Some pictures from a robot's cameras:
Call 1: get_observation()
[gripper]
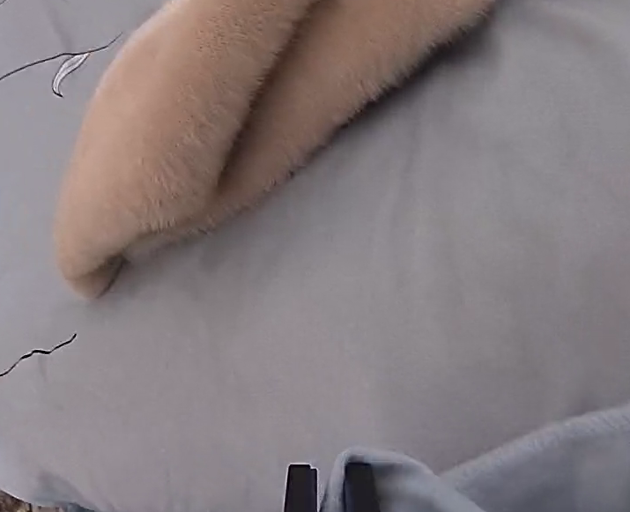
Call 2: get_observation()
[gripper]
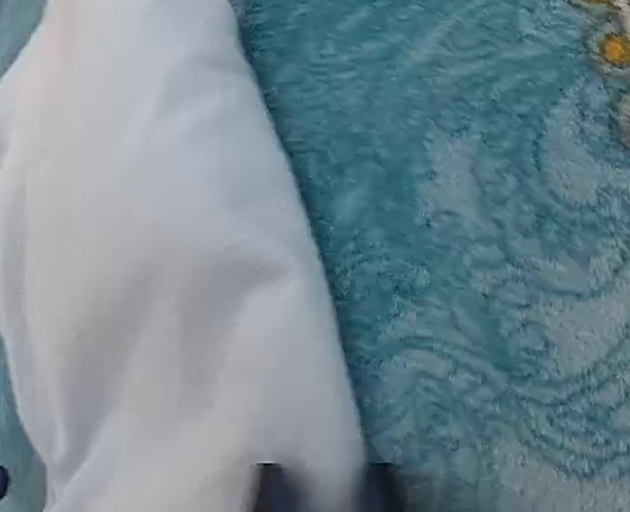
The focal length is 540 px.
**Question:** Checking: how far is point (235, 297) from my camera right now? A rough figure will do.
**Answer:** 13 centimeters.

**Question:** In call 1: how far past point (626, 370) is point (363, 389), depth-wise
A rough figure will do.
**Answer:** 6 centimeters.

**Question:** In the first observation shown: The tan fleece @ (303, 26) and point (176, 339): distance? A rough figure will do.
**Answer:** 17 centimeters.

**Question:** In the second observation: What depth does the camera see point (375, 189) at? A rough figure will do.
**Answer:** 13 centimeters.

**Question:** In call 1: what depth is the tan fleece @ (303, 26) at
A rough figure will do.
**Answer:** 18 centimeters.

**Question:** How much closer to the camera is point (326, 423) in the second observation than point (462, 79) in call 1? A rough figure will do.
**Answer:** 5 centimeters.

